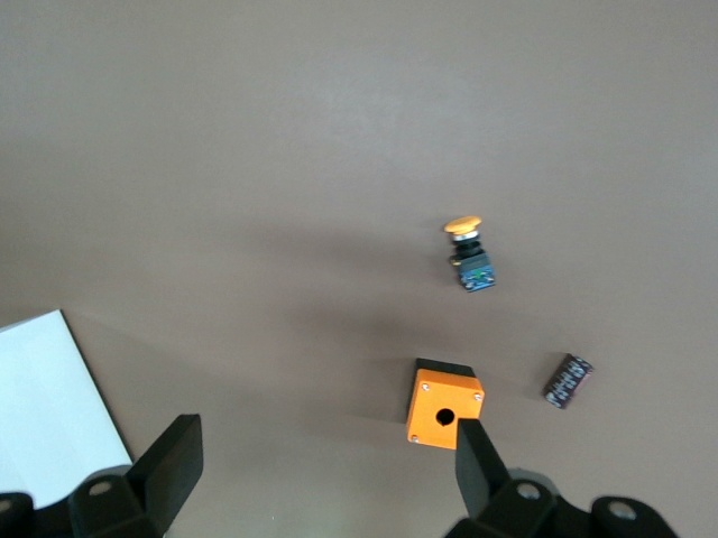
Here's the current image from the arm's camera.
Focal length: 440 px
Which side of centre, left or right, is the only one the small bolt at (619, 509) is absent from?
left

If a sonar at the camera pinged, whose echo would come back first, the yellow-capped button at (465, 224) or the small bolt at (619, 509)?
the small bolt

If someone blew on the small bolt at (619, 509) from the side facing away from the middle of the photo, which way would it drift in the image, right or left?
left

